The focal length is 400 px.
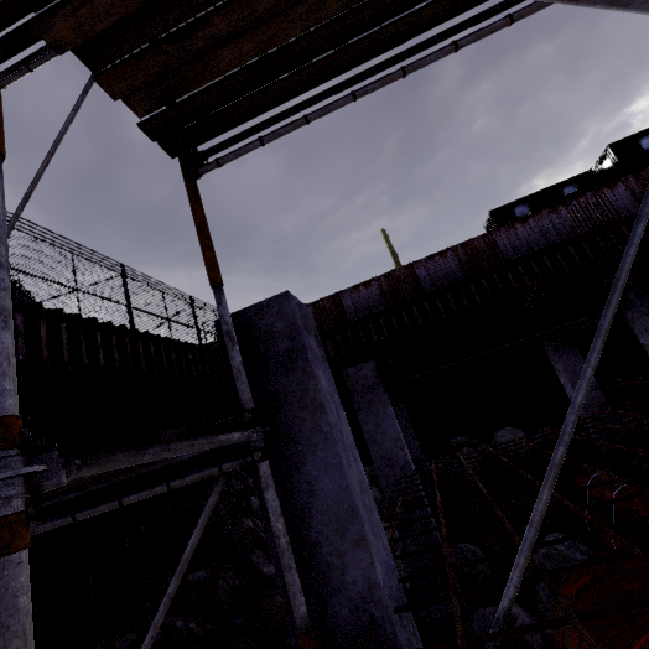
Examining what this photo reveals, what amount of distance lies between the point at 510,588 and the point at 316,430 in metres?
1.23

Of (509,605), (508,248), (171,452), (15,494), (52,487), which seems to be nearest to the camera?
(15,494)

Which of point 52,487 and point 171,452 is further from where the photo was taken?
point 171,452

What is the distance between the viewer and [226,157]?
274 cm

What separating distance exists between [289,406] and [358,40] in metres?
2.39

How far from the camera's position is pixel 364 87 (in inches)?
101

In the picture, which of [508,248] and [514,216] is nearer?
[508,248]

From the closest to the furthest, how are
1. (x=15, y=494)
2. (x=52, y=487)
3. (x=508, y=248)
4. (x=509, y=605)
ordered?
(x=15, y=494) < (x=52, y=487) < (x=509, y=605) < (x=508, y=248)

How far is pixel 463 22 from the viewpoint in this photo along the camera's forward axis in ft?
8.19

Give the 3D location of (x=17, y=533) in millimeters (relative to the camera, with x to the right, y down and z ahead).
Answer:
(-682, 461, 874)

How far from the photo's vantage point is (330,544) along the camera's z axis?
8.02ft

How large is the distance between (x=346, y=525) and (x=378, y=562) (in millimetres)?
283

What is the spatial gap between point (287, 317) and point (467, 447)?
11310mm

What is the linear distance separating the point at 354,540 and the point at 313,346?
1255 millimetres

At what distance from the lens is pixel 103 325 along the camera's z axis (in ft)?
31.6

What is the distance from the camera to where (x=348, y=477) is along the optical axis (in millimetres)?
2520

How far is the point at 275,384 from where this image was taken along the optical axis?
8.85 ft

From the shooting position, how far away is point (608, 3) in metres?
0.74

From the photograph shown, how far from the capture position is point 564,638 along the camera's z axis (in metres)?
2.97

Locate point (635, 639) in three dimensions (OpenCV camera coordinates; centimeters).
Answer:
(165, 168, 234)

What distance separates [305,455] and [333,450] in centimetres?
19

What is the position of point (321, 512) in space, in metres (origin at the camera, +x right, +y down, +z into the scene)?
(-0.03, 1.13, 2.49)

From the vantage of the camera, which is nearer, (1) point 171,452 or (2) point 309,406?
(1) point 171,452
